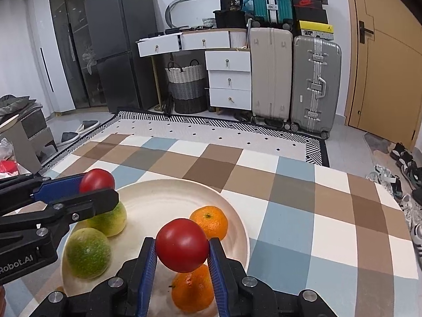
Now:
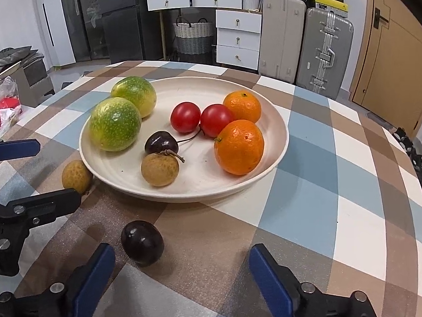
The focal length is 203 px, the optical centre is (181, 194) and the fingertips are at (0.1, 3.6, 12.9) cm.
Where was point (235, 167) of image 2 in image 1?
[189, 309]
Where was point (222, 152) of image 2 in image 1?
[177, 298]
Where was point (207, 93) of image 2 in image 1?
[178, 196]
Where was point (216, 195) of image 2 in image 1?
out of view
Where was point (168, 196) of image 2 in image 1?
out of view
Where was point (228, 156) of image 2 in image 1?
[181, 302]
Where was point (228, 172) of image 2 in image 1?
[185, 312]
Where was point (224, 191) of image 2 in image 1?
out of view
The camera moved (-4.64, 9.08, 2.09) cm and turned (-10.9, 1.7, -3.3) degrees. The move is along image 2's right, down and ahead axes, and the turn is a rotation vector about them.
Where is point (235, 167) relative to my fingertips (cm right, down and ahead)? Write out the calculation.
Same point in image 1: (189, 309)
Lens distortion: too large to triangulate
Estimated depth ≈ 15.8 cm
Right of the camera = (x − centre x) × depth ÷ focal length = (235 − 181) × 15.8 ÷ 203 = 4.2 cm
Down from the camera = (y − centre y) × depth ÷ focal length = (167 − 194) × 15.8 ÷ 203 = -2.1 cm
Offset = (right, down, depth) − fingertips = (4.2, -2.1, 15.8) − (0.1, 3.6, 12.9) = (4.1, -5.7, 2.9) cm
Would closing now pinch that exact spot? no
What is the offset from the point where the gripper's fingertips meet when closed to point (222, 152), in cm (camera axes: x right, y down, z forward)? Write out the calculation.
Same point in image 1: (177, 298)
Lens distortion: too large to triangulate
Estimated depth ≈ 15.7 cm
Right of the camera = (x − centre x) × depth ÷ focal length = (222 − 181) × 15.7 ÷ 203 = 3.2 cm
Down from the camera = (y − centre y) × depth ÷ focal length = (152 − 194) × 15.7 ÷ 203 = -3.2 cm
Offset = (right, down, depth) − fingertips = (3.2, -3.2, 15.7) − (0.1, 3.6, 12.9) = (3.1, -6.8, 2.8) cm
Would closing now pinch that exact spot? no
